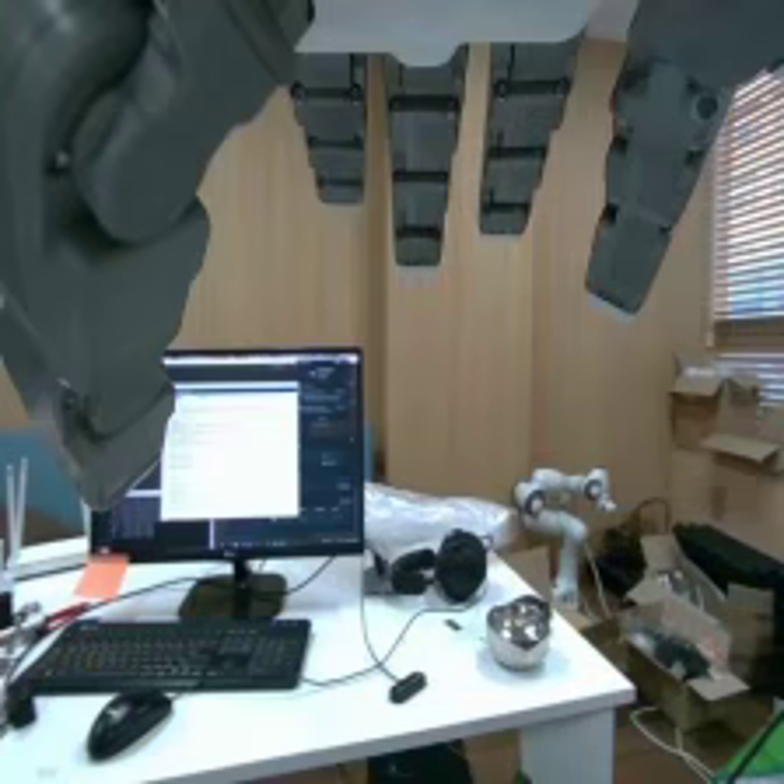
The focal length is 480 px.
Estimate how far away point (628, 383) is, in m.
3.080
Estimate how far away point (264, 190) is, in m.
2.633
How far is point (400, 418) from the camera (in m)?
2.602
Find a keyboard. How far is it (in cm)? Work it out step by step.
Location: (92, 656)
Endpoints: (43, 656), (302, 656)
Span in the image = 302 − 43 = 259 px
True span ≈ 43.9 cm
Distance from the camera = focal length × true span / span in the image = 480 × 43.9 / 259 = 81.4 cm
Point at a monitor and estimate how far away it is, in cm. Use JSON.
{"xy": [264, 456], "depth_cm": 99.6}
